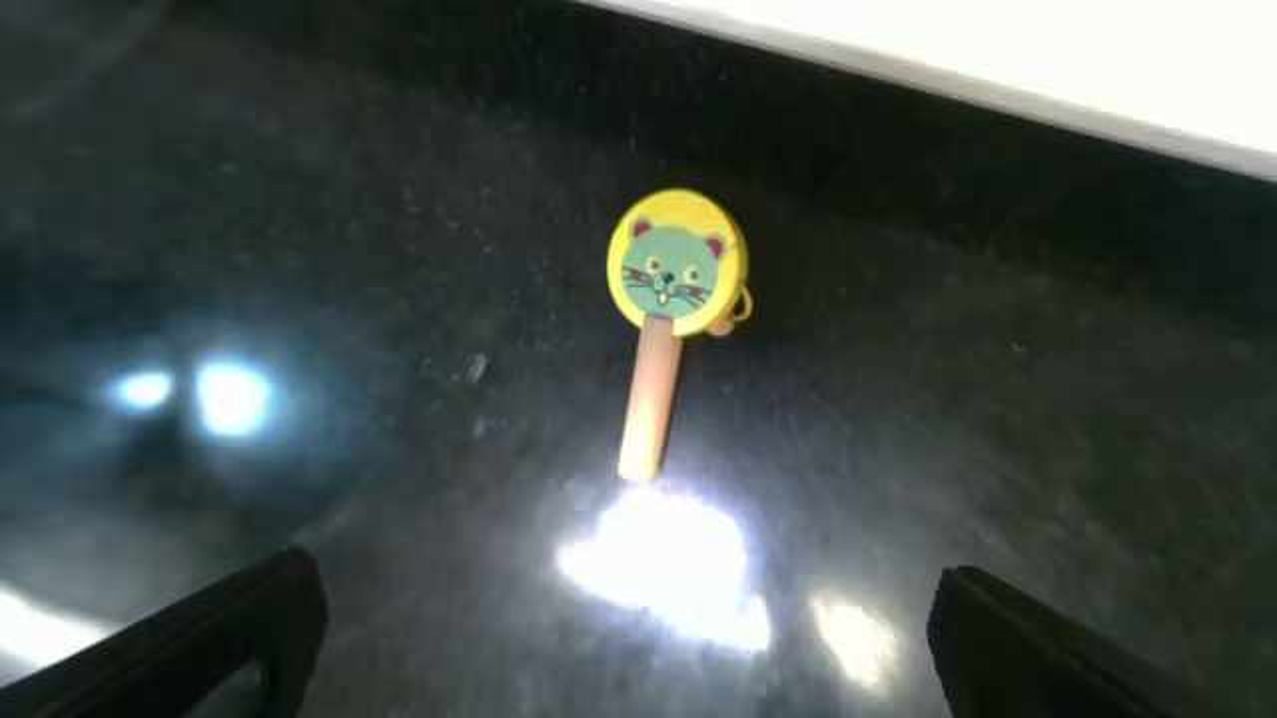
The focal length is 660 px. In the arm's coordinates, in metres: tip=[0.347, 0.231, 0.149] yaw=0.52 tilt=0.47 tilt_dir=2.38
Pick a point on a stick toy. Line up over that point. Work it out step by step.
Stick toy: pixel (669, 270)
Going straight down, the gripper lands at: (694, 432)
Gap right in the image ≈ -0.009 m
Gap up in the image ≈ 0.056 m
Image right, in the arm's axes = (cos(yaw), sin(yaw)) = (cos(0.52), sin(0.52)) = (0.868, 0.497)
Image up, in the arm's axes = (-sin(yaw), cos(yaw)) = (-0.497, 0.868)
Move = gap right · image right + gap up · image up = -0.009 · (0.868, 0.497) + 0.056 · (-0.497, 0.868) = (-0.036, 0.044) m
Target = tip + move = (0.347, 0.231) + (-0.036, 0.044) = (0.311, 0.275) m
Distance to move = √((-0.036)² + 0.044²) = 0.057 m
Lined up before moving (within 0.02 m)? 0.057 ≥ 0.02, so no
